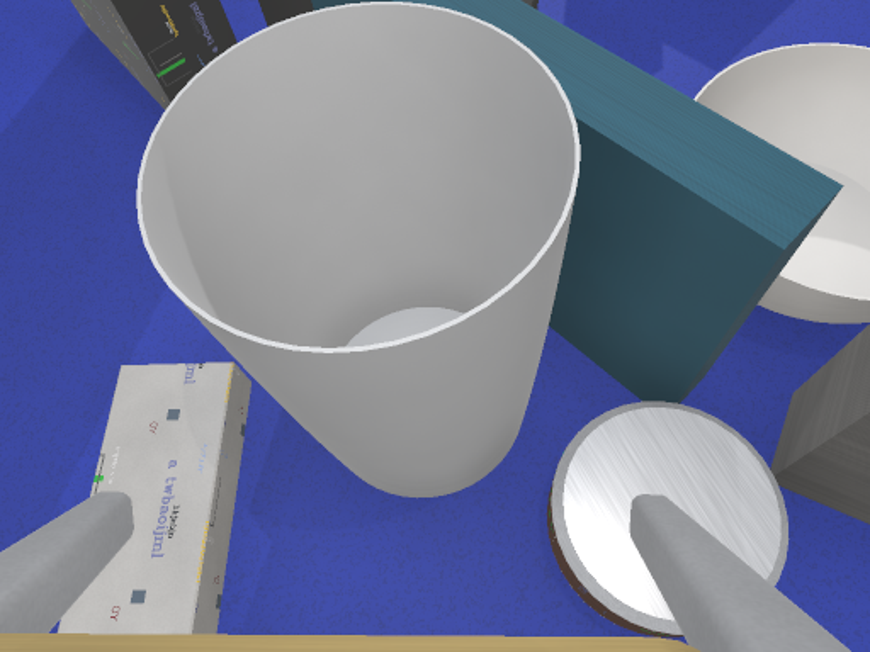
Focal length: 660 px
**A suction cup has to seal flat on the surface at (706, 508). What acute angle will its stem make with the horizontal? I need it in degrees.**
90

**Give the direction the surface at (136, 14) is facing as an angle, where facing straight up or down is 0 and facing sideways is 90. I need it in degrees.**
90

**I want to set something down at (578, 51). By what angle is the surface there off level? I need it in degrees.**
0

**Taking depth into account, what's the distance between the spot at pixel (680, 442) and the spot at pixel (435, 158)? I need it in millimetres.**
141

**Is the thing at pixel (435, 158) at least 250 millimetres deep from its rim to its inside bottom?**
no

